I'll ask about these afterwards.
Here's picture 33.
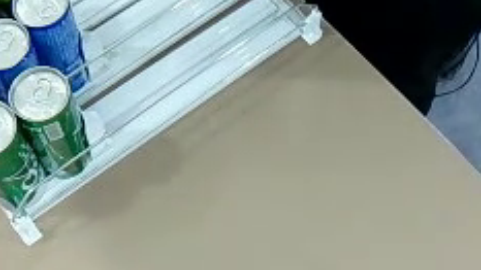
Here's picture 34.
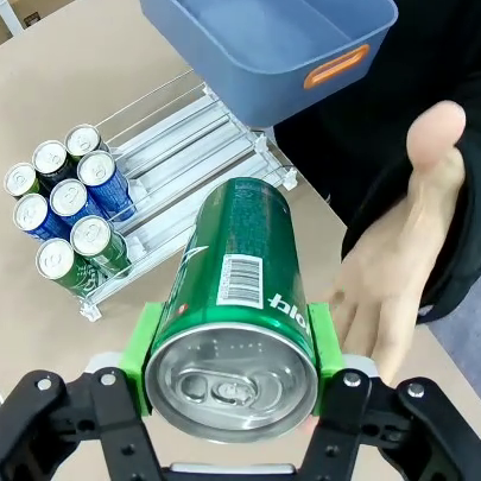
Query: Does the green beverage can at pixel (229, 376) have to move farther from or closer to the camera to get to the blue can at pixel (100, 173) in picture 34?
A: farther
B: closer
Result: A
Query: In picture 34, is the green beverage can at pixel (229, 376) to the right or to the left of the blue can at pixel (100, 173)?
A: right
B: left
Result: A
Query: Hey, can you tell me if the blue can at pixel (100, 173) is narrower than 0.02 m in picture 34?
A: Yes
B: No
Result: B
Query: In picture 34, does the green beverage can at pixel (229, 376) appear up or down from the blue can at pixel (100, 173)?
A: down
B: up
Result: A
